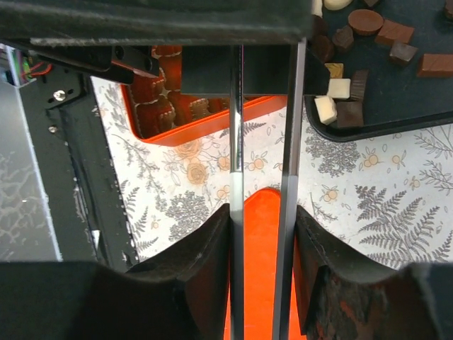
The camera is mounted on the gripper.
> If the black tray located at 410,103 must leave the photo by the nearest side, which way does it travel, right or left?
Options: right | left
right
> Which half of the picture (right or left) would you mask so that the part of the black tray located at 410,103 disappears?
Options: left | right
right
